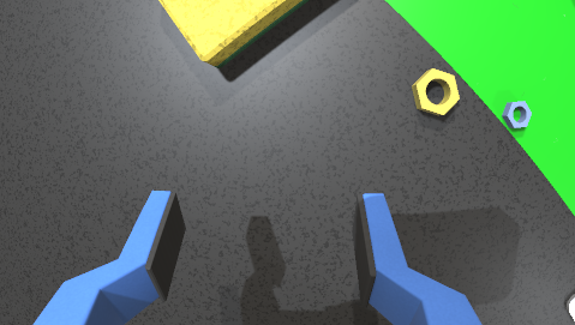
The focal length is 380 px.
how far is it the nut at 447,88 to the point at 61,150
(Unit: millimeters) 212 mm.
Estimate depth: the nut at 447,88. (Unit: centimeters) 16.5 cm.
